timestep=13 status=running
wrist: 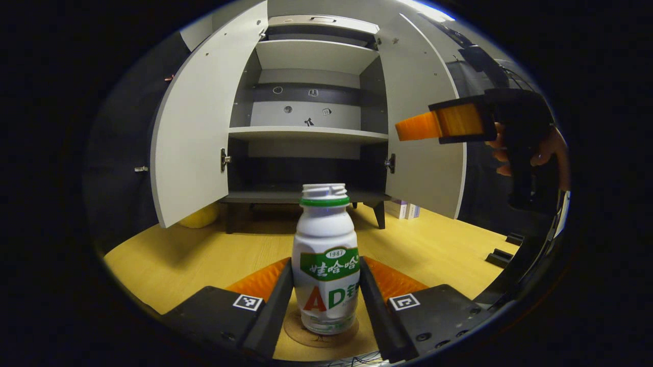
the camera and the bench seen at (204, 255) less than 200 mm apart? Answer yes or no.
no
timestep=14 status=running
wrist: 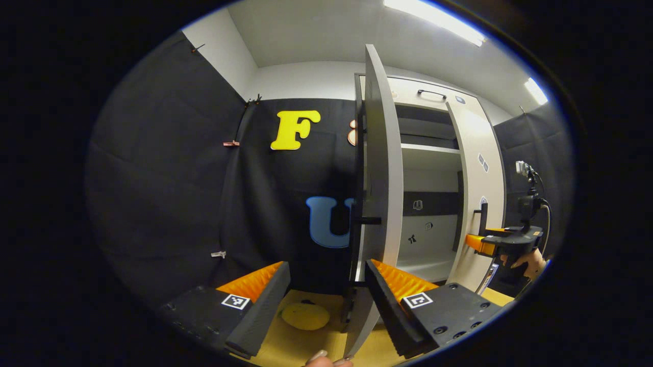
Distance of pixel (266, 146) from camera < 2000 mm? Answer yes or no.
yes
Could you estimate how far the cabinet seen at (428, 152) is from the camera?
465 mm
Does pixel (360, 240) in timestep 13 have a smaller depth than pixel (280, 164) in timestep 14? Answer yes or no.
yes
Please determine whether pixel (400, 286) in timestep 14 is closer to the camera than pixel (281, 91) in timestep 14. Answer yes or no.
yes
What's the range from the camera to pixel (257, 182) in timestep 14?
939 mm
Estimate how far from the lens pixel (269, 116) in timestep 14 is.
1030 mm
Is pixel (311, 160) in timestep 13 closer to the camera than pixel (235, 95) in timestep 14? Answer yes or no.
yes
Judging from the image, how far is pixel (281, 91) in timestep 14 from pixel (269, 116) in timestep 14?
345 mm
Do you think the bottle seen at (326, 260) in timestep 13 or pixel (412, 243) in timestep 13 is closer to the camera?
the bottle seen at (326, 260) in timestep 13
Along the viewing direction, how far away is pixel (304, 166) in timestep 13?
667 mm
